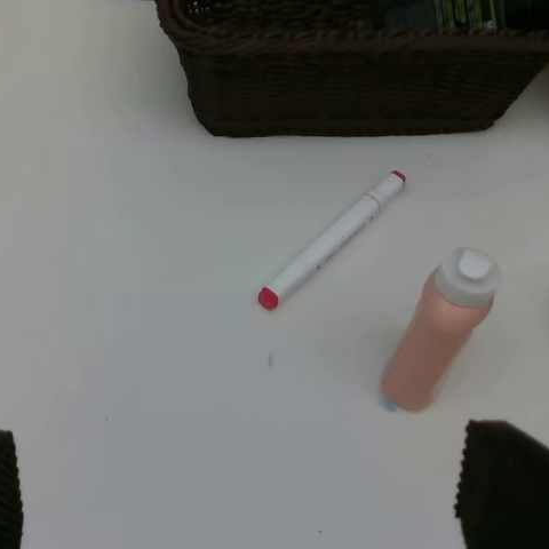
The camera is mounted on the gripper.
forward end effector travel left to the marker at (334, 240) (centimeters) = 32.9
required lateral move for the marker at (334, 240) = right
